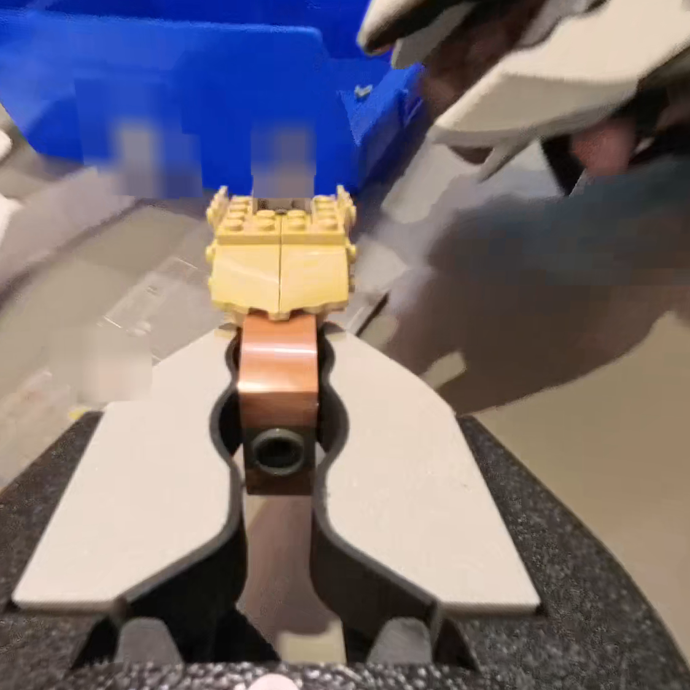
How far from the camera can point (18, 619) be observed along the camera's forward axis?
0.176 ft

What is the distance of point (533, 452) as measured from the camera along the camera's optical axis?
8.00 inches

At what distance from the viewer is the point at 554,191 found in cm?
30.2

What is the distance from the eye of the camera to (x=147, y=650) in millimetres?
52

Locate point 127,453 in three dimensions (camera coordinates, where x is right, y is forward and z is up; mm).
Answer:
(-38, 79, -19)

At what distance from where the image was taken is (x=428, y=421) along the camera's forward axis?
0.094m

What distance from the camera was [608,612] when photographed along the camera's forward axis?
0.212ft

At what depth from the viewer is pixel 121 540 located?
0.211 ft

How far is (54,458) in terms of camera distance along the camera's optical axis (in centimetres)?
7.6

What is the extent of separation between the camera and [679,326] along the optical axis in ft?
0.787
